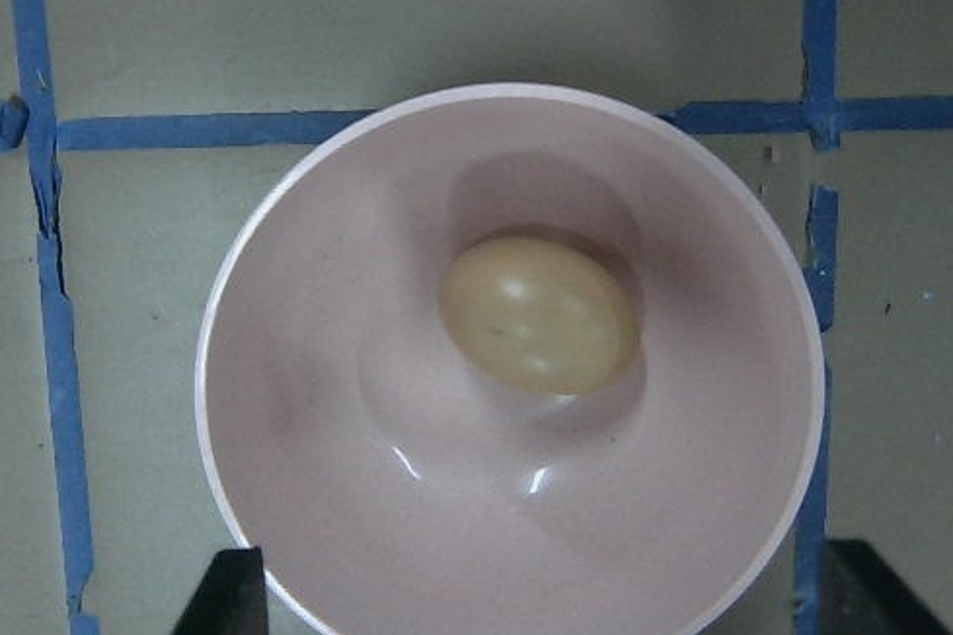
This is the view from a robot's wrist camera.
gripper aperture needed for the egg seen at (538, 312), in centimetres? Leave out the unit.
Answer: 5.6
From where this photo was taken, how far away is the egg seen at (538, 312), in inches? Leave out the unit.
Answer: 9.4
